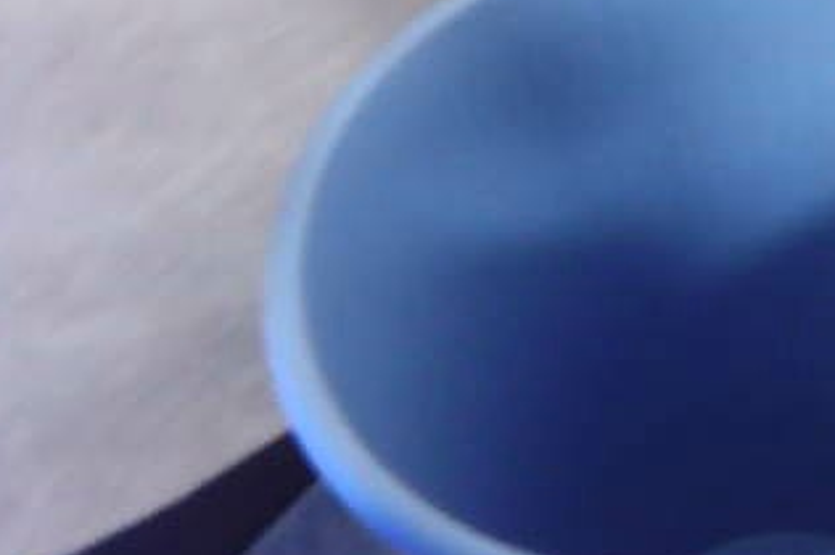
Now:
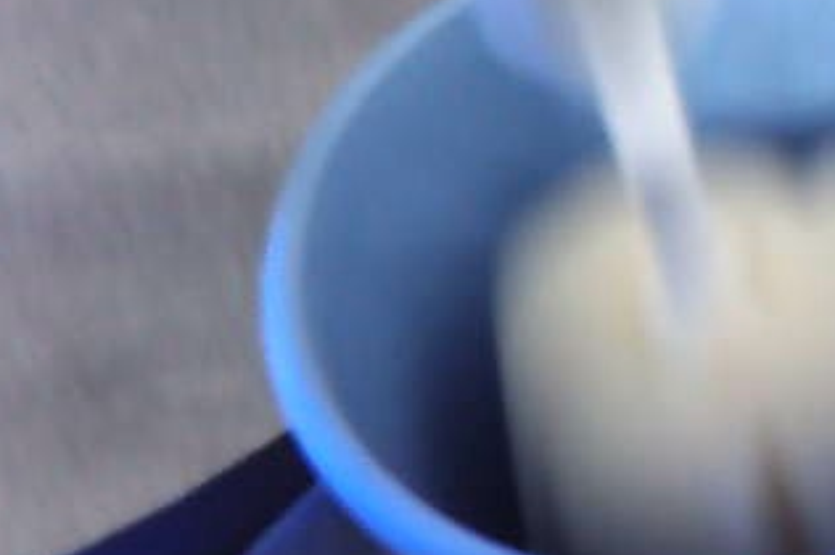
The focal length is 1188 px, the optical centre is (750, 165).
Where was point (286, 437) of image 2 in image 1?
on the gripper
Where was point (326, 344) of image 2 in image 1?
on the gripper
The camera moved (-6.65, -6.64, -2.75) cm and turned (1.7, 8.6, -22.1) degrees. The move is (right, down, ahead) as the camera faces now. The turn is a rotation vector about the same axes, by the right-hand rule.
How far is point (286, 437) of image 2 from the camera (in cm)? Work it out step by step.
Match in image 1: it moves with the camera, so can't triangulate
Depth by eye ≈ 9.7 cm
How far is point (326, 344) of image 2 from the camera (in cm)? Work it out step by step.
Match in image 1: it moves with the camera, so can't triangulate
Depth by eye ≈ 9.0 cm
